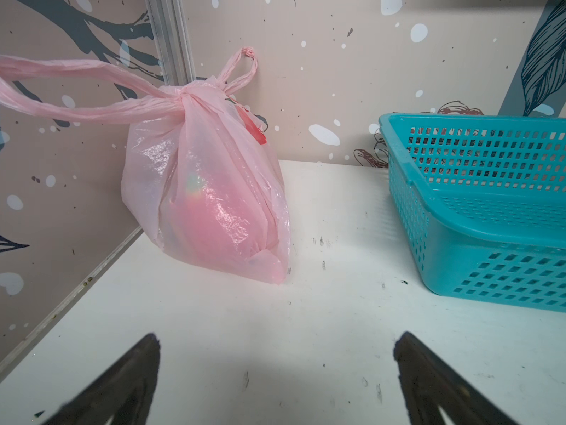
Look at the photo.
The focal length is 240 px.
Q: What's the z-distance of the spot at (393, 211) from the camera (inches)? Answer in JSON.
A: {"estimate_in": 14.1}
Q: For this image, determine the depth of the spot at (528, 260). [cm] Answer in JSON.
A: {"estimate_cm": 19.4}
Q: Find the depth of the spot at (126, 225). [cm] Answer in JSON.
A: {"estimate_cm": 37.6}
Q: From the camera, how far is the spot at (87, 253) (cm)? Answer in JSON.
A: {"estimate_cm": 31.6}
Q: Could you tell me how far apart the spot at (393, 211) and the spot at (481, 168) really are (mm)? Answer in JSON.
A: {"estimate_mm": 152}
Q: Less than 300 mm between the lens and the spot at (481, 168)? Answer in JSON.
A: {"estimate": false}
